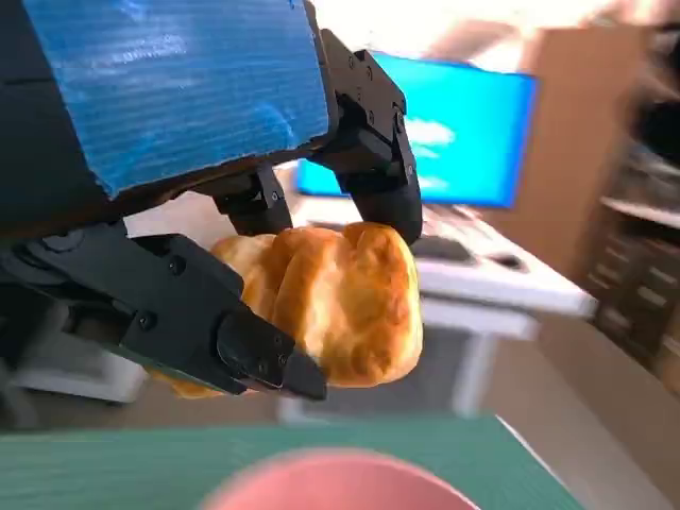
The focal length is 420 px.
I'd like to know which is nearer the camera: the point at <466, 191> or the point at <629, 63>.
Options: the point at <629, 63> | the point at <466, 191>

the point at <466, 191>

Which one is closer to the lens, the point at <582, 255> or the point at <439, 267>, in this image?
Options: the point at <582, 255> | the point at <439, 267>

the point at <439, 267>

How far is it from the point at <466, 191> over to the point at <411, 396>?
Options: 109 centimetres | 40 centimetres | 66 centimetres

66 centimetres

